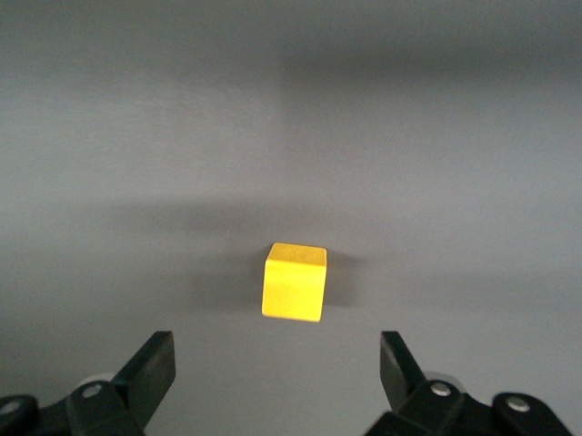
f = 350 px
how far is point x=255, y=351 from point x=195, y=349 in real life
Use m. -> 0.062 metres
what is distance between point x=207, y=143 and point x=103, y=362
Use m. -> 0.256 metres
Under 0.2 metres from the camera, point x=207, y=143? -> No
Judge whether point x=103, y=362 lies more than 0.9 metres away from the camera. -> No
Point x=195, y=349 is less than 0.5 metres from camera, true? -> Yes
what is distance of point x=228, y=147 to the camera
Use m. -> 0.310 metres
